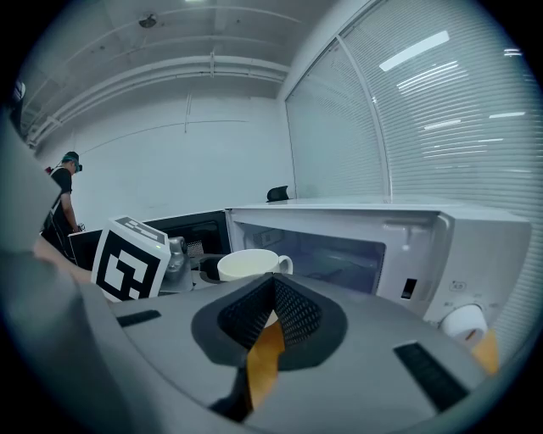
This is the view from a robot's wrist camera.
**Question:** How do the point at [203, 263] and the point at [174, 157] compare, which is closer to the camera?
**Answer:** the point at [203, 263]

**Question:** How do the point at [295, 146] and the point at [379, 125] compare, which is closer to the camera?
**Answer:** the point at [379, 125]

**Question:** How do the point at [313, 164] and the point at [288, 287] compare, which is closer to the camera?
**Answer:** the point at [288, 287]

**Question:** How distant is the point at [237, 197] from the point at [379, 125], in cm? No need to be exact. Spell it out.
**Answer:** one hundred sixty-eight centimetres

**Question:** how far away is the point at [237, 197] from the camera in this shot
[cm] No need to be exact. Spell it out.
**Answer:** one hundred seventy-four centimetres

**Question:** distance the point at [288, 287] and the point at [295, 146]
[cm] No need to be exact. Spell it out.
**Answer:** one hundred eighty centimetres

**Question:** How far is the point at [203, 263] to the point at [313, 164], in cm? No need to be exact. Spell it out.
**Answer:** one hundred forty centimetres

